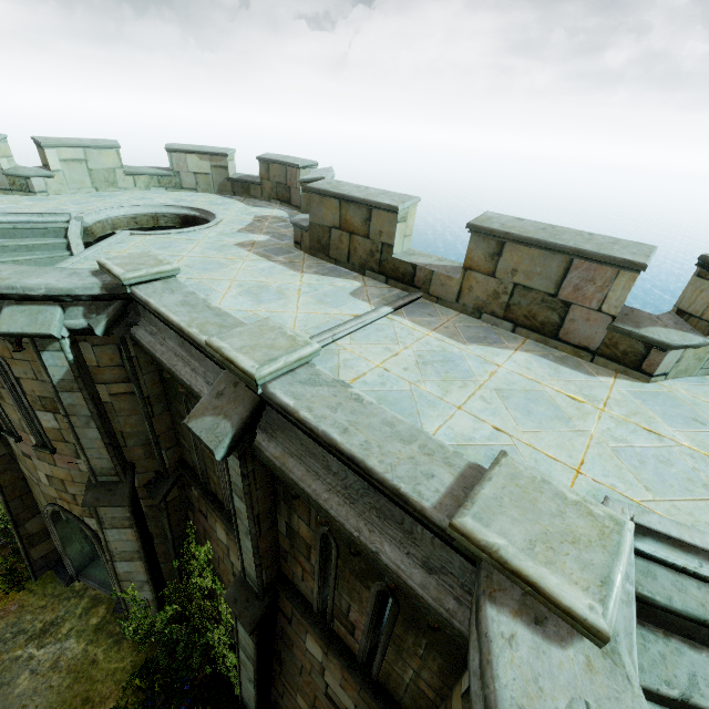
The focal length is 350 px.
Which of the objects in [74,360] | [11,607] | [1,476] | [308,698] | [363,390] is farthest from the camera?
[11,607]

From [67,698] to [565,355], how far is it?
14.1m

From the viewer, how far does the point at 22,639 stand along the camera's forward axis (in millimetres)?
9992

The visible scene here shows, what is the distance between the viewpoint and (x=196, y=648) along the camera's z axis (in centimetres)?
983

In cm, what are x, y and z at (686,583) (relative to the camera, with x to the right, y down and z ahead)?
(252, 174, 270)

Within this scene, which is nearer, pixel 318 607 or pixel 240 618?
pixel 318 607

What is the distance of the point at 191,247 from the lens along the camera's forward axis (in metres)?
7.94

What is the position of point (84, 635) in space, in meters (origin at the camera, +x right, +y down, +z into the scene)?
(-7.78, 8.10, 10.22)

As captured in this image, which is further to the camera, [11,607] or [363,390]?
[11,607]

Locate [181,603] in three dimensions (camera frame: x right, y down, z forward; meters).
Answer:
(-5.04, 7.23, 10.31)

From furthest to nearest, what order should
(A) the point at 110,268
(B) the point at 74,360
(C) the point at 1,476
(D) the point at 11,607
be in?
(D) the point at 11,607 → (C) the point at 1,476 → (B) the point at 74,360 → (A) the point at 110,268

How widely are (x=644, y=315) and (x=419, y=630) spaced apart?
16.1 ft

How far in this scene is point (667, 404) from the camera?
434cm

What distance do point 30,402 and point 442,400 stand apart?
8.30 meters

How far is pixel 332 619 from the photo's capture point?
222 inches

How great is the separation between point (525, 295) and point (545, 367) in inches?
45.6

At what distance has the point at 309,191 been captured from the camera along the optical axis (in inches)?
293

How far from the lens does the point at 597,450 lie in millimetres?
3588

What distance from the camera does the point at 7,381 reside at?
705 centimetres

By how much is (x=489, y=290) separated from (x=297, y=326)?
10.1 ft

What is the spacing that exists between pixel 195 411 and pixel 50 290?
3.49 metres

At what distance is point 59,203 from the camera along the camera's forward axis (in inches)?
408

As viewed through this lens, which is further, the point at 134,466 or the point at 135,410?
the point at 134,466
